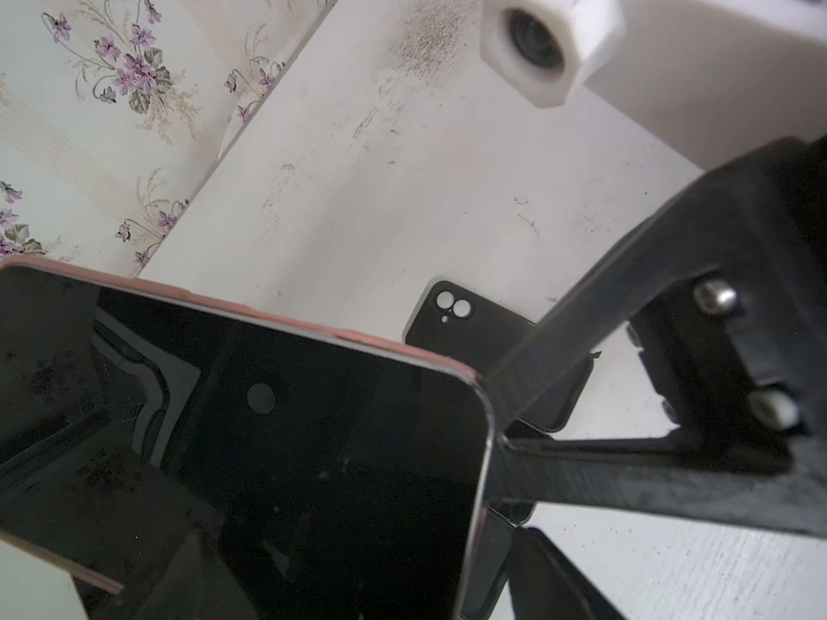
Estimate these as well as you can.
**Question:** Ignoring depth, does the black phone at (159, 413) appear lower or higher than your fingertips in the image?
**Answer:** higher

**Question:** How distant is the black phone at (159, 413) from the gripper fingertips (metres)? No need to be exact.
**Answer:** roughly 0.06 m

